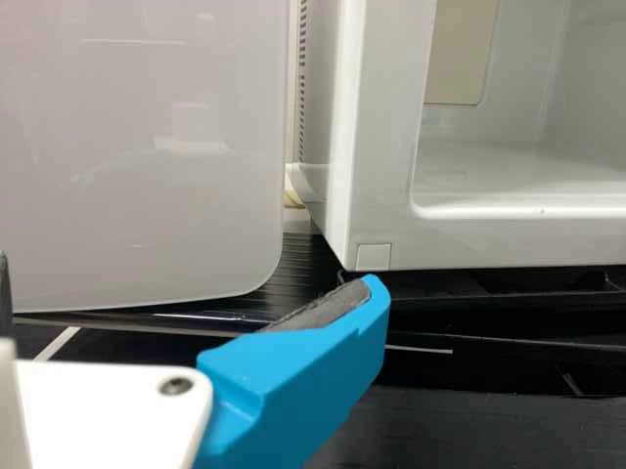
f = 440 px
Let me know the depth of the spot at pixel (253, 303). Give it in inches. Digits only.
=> 11.8
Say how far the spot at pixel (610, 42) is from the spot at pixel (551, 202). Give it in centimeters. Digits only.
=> 22.6
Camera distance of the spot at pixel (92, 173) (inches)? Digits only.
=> 9.9
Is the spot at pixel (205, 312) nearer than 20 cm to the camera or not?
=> no
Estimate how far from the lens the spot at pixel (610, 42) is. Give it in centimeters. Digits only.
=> 40.1
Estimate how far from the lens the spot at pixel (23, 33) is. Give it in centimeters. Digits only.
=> 22.2
